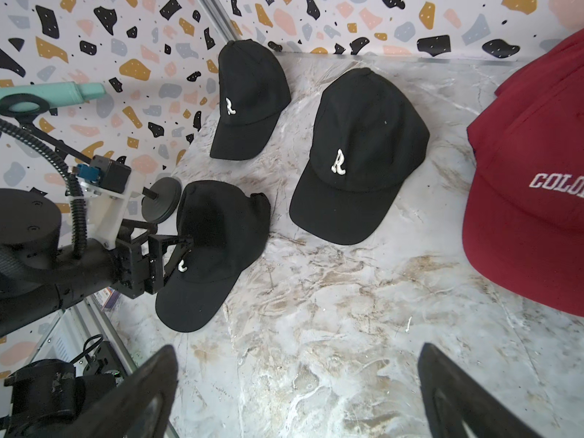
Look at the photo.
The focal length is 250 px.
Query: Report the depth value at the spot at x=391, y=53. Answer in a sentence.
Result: The distance from the camera to the spot at x=391, y=53 is 0.489 meters.
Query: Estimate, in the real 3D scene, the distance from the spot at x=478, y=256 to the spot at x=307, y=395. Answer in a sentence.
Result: The estimated distance from the spot at x=307, y=395 to the spot at x=478, y=256 is 0.271 meters.
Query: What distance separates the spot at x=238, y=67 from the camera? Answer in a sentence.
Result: The distance from the camera to the spot at x=238, y=67 is 0.500 meters.
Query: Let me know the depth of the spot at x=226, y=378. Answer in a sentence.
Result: Along the camera's viewing axis, the spot at x=226, y=378 is 0.382 meters out.
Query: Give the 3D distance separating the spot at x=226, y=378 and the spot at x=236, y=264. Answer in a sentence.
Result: The estimated distance from the spot at x=236, y=264 to the spot at x=226, y=378 is 0.163 meters.
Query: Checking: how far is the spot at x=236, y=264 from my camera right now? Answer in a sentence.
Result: The picture puts the spot at x=236, y=264 at a depth of 0.426 meters.
